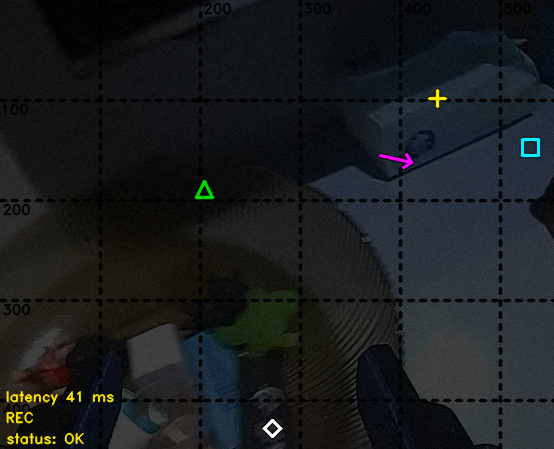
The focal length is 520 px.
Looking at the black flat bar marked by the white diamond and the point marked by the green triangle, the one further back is the point marked by the green triangle.
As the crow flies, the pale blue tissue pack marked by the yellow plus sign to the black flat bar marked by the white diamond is 0.233 m.
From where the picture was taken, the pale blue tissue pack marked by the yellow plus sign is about 0.330 m away.
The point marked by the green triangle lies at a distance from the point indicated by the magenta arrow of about 0.144 m.
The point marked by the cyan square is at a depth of 0.340 m.
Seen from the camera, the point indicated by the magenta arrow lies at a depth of 0.348 m.
